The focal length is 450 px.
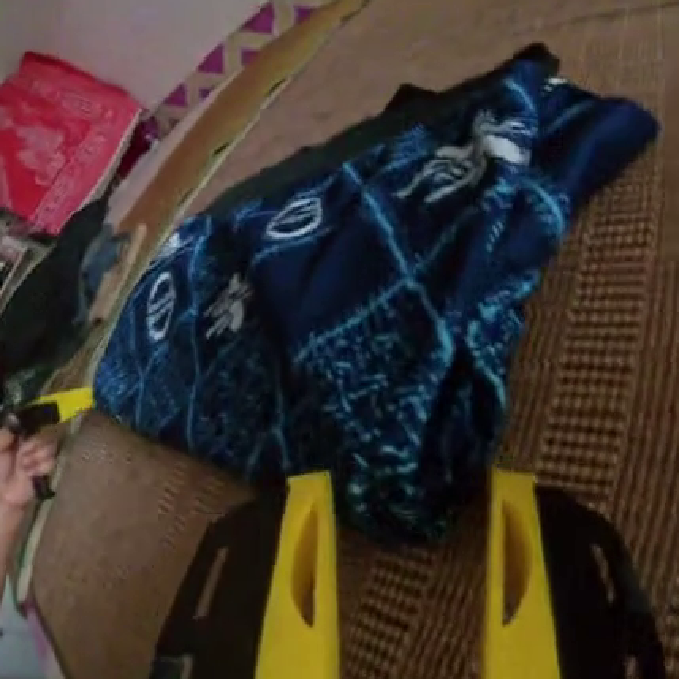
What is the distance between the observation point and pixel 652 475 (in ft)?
0.428

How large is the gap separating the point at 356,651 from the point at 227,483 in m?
0.160

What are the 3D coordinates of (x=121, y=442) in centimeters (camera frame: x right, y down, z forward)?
(-26.0, 10.5, 49.6)

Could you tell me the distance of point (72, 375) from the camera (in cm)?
86.3

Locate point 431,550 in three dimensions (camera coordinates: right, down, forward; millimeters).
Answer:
(38, 88, 173)

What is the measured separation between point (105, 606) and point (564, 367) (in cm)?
45.6

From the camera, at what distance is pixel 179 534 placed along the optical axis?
0.317 meters

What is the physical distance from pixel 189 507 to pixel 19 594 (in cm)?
69.1

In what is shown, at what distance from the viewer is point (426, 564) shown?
6.70 inches

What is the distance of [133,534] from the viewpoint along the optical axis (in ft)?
1.242

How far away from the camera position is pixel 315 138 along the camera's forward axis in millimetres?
587

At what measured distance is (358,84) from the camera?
629 millimetres

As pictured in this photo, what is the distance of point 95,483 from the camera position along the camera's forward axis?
51.2 cm

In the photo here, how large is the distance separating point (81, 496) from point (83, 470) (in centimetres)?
4.2
